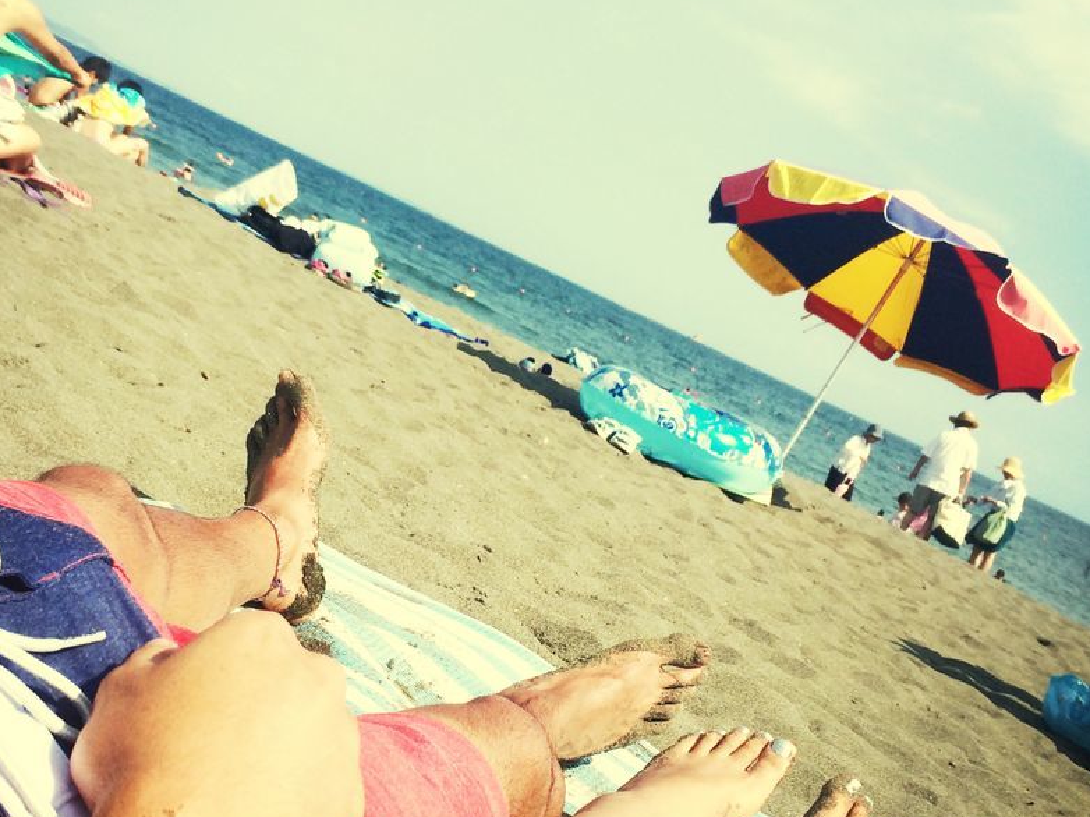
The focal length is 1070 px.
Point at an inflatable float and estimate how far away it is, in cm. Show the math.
Position in the image: (685, 431)
Edges: (583, 381), (774, 478)
Span in pixels = √((774 − 583)² + (478 − 381)²) = 214 px
Real span ≈ 87.5 cm
Depth = focal length × real span ÷ span in pixels = 1070 × 87.5 ÷ 214 = 437.5 cm
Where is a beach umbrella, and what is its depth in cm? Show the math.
Position in the image: (895, 282)
Edges: (717, 188), (1071, 371)
Span in pixels = √((1071 − 717)² + (371 − 188)²) = 399 px
Real span ≈ 177.1 cm
Depth = focal length × real span ÷ span in pixels = 1070 × 177.1 ÷ 399 = 474.9 cm
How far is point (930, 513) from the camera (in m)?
6.472
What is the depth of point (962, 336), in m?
4.736
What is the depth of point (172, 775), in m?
0.690
